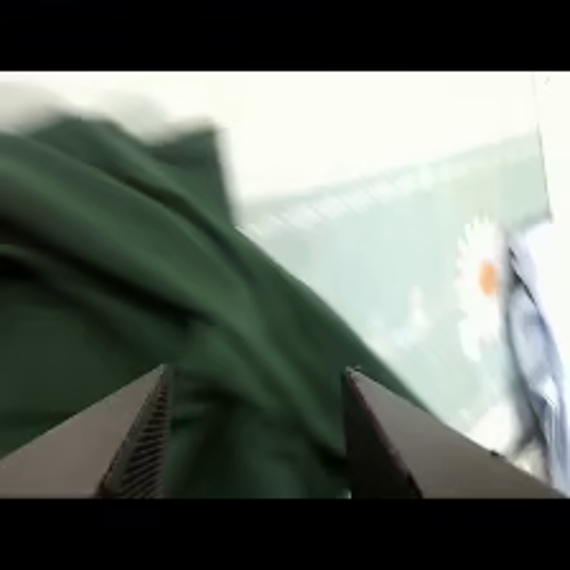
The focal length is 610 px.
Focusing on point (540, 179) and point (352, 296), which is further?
point (540, 179)

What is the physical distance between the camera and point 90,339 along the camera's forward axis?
1.062 ft

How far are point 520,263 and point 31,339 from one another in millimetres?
533

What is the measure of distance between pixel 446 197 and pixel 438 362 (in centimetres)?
15.4

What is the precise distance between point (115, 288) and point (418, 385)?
1.008 ft

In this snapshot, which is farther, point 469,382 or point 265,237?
point 469,382

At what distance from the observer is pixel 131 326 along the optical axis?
33.7 centimetres

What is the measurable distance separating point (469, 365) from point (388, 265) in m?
0.161

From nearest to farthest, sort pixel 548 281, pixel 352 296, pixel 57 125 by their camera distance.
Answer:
1. pixel 57 125
2. pixel 352 296
3. pixel 548 281

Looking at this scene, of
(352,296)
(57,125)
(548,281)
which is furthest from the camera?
(548,281)

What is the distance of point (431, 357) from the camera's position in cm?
54.7

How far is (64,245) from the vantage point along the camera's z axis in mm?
310

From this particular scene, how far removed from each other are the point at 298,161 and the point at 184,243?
0.123 m

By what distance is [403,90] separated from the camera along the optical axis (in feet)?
1.715

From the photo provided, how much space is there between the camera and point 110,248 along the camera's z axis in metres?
0.323

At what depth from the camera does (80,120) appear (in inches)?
12.59

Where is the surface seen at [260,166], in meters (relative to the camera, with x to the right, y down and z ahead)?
(-0.003, -0.086, 0.409)

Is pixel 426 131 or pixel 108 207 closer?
pixel 108 207

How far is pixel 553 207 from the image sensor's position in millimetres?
732

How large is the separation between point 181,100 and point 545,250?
503 mm

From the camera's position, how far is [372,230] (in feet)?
1.612

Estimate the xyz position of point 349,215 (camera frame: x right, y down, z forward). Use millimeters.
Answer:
(65, -62, 472)

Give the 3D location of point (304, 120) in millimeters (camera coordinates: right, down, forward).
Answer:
(27, -125, 437)
